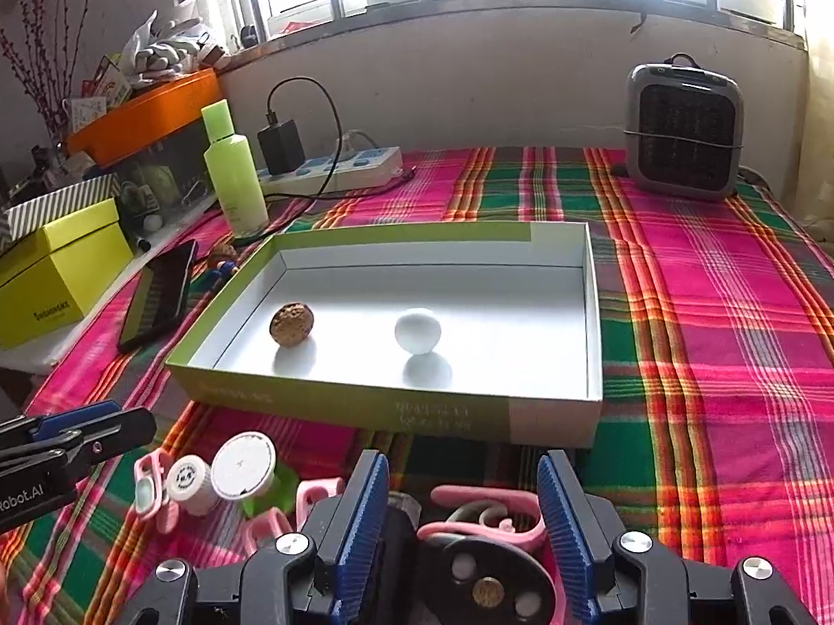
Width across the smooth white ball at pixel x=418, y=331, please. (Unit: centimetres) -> 2.5 cm
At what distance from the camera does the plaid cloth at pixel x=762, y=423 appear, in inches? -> 6.8 in
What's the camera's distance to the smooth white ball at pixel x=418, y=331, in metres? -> 0.227 m
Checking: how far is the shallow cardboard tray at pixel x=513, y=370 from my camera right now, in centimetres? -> 22.2 cm
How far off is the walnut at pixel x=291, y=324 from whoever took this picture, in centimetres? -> 24.4 cm
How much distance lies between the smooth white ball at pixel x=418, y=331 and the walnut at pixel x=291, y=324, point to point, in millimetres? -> 82 mm
